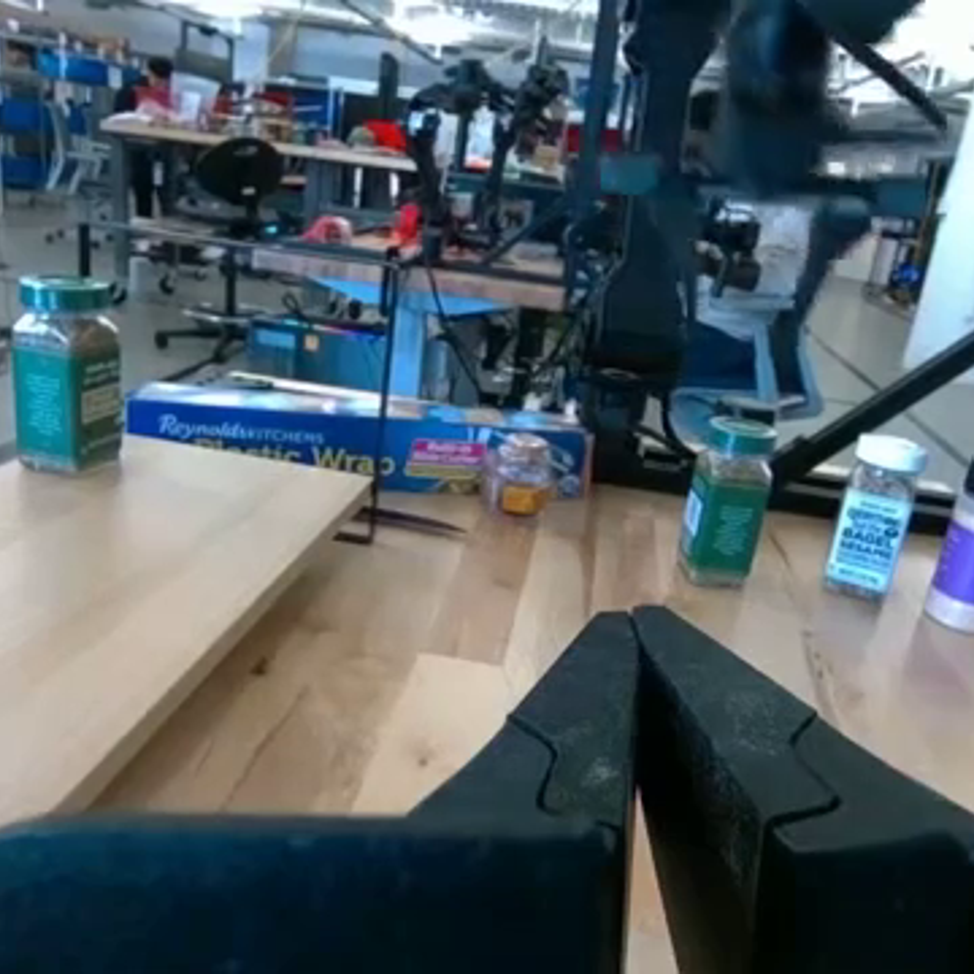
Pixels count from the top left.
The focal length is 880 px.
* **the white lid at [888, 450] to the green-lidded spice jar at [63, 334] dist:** 50.1 cm
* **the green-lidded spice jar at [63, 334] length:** 10.8 cm
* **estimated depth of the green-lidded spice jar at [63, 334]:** 46.6 cm
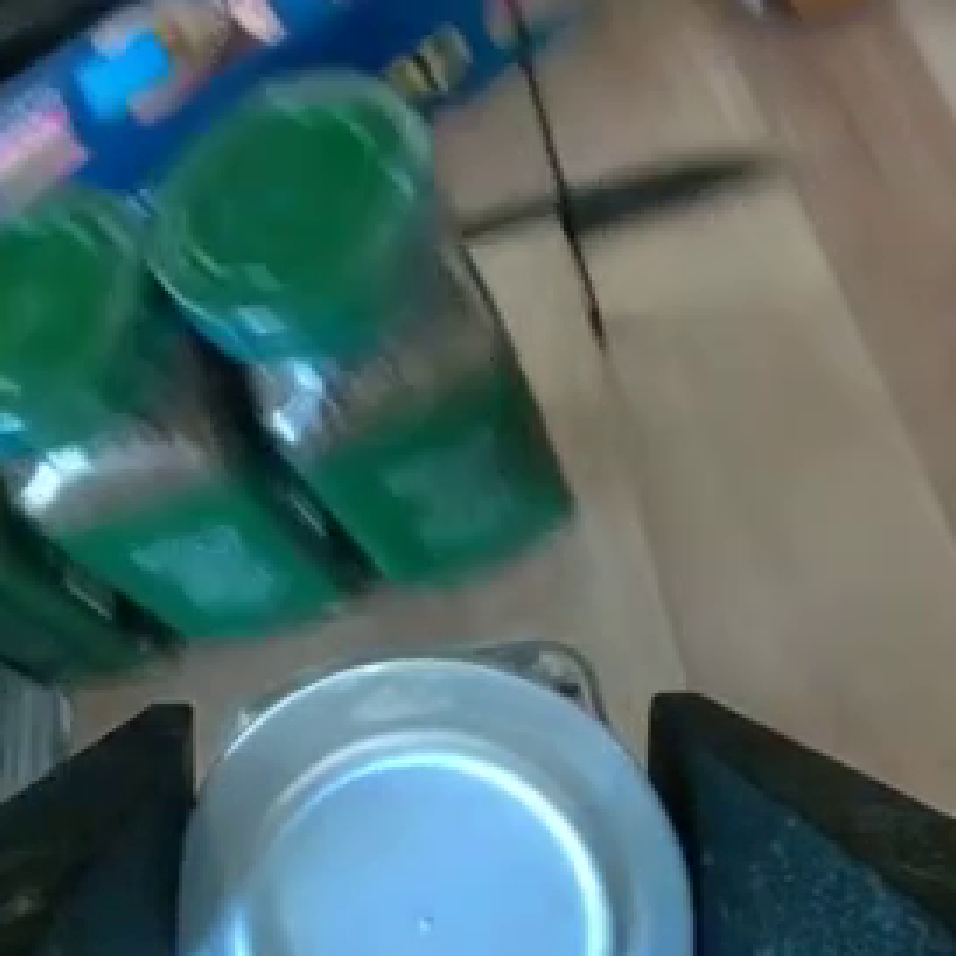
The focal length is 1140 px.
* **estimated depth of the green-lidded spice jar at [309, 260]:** 16.0 cm
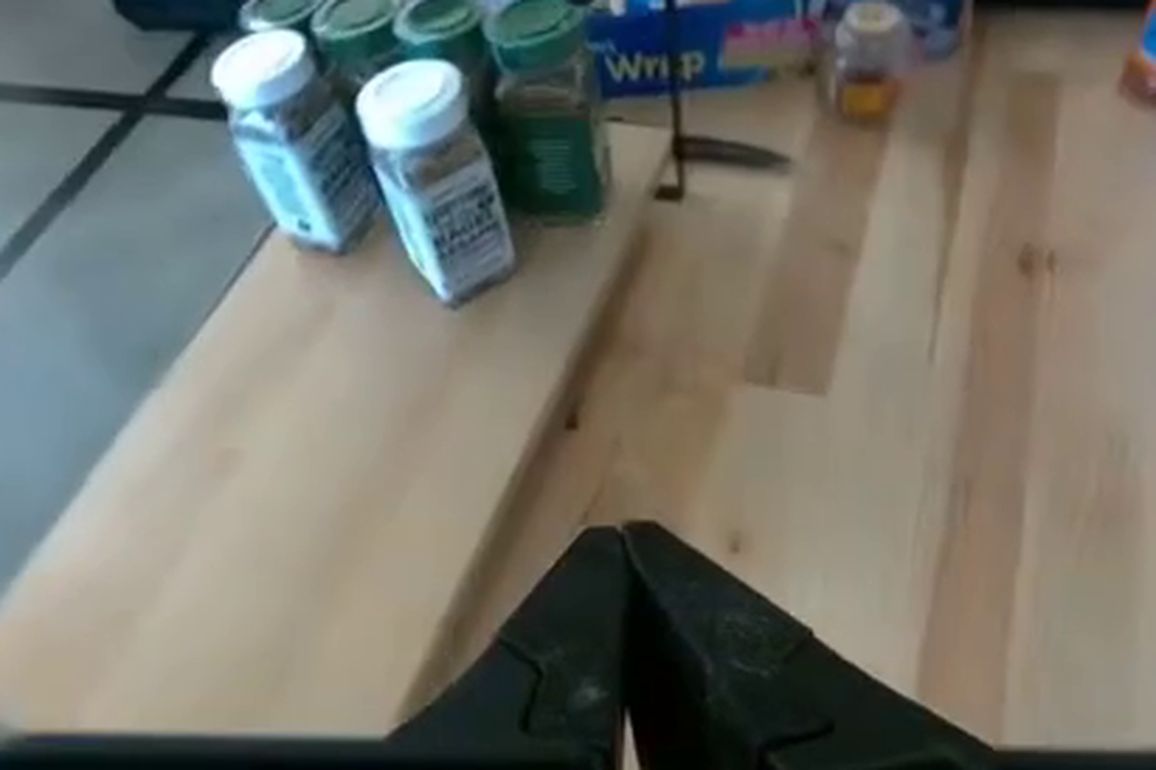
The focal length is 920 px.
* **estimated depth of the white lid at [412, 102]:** 36.5 cm
